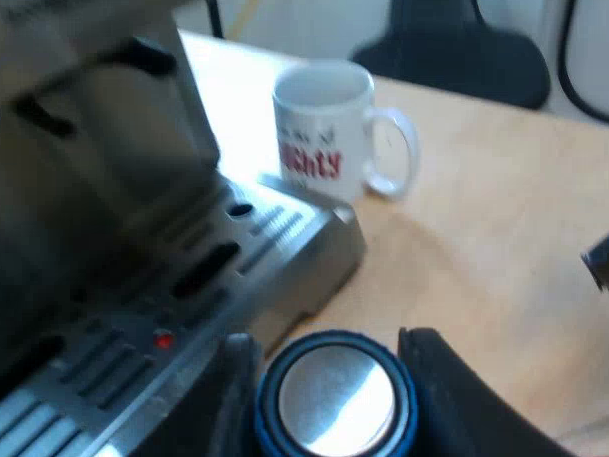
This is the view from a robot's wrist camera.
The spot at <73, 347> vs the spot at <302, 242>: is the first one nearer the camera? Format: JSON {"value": true}
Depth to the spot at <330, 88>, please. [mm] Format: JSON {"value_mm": 509}
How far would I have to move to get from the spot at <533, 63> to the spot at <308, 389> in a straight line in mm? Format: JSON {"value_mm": 1022}
